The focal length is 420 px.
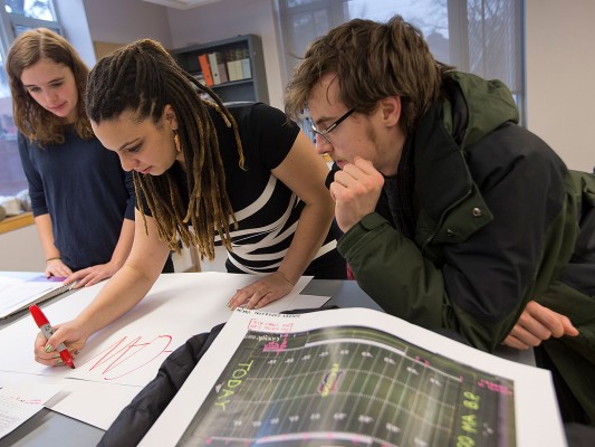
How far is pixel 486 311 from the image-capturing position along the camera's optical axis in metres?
0.68

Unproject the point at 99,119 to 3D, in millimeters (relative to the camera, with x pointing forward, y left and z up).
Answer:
(878, 412, 217)

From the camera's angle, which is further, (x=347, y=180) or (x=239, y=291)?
(x=239, y=291)

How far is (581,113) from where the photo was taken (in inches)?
144

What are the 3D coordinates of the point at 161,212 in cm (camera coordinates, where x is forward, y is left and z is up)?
(111, 36, 3)

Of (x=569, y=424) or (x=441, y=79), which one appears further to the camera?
(x=441, y=79)

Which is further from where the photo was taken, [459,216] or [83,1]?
[83,1]

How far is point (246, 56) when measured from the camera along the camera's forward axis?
174 inches

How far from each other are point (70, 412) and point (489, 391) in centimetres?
64

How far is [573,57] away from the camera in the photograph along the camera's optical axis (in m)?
3.56

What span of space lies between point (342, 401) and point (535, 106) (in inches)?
159

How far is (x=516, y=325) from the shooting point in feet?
2.30

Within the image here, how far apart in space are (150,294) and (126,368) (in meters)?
0.36

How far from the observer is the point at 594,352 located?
742mm

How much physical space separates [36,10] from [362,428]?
4406 millimetres

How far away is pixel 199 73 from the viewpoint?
4684mm

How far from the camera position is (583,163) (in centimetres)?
374

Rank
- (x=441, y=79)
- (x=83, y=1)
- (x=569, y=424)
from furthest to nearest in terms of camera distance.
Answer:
(x=83, y=1) > (x=441, y=79) > (x=569, y=424)

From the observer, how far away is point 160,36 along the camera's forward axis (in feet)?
15.9

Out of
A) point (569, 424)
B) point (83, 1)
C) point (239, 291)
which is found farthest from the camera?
point (83, 1)

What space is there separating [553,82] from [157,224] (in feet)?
12.4

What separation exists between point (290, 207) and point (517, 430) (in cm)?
84

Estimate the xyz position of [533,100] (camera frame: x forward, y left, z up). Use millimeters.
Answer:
(3743, -2059, 1079)
